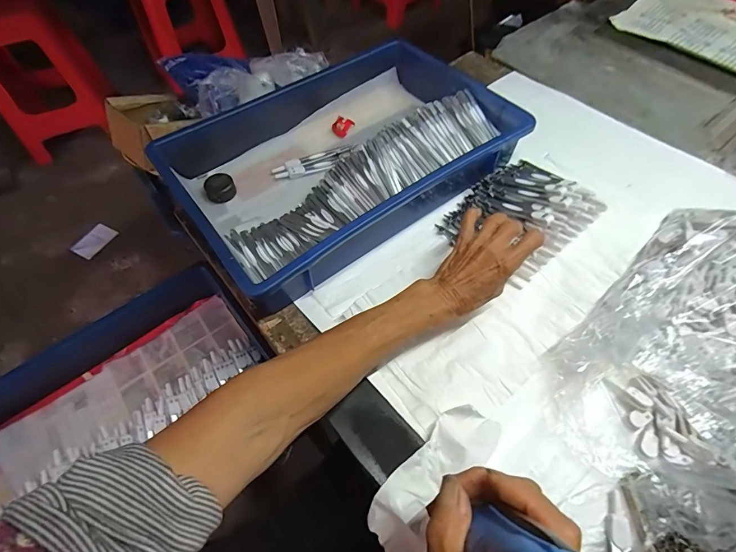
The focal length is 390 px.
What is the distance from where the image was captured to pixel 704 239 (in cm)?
40.4

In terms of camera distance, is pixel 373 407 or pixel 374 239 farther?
pixel 374 239

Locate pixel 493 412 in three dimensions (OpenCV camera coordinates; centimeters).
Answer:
(11.9, 12.9, 37.4)

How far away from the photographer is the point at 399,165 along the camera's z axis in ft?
1.656

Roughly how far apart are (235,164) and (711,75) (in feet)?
2.680

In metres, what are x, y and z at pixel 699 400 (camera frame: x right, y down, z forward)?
(0.298, 0.112, 0.356)

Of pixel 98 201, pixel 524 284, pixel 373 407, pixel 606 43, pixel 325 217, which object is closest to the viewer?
pixel 373 407

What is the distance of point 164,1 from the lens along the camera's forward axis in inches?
64.65

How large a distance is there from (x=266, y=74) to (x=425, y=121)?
0.914 ft

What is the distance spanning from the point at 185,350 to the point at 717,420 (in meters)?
0.650

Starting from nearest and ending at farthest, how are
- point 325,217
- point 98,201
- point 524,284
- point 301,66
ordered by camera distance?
point 524,284 < point 325,217 < point 301,66 < point 98,201

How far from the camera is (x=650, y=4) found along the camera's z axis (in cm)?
79.8

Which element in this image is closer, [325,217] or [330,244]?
[330,244]

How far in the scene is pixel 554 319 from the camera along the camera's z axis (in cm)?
42.6

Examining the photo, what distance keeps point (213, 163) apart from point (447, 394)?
0.451 m

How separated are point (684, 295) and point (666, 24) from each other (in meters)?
0.685

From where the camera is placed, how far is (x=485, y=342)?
41.3 centimetres

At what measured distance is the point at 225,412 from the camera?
0.254 m

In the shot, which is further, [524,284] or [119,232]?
[119,232]

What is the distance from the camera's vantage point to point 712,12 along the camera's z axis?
0.802 meters

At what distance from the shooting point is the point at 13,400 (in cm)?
55.2

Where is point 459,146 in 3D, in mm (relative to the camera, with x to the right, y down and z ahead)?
(124, -175, 533)

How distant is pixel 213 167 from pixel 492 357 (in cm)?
46.1
